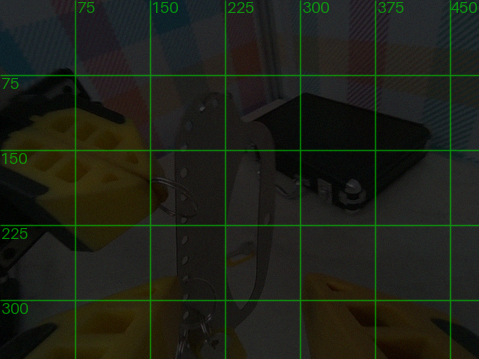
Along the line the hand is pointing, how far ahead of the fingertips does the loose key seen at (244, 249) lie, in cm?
29.0 centimetres.
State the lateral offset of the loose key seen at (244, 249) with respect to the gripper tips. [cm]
Right by 1.0 centimetres.
